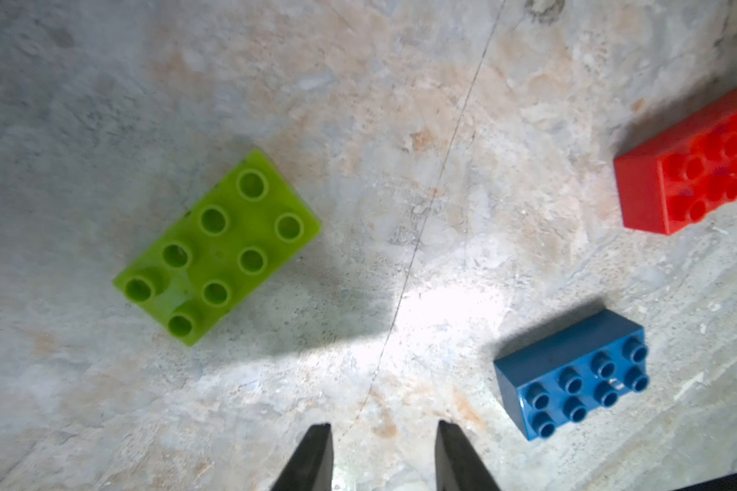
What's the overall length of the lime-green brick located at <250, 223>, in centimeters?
6.2 cm
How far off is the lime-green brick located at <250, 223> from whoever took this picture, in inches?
3.8 in
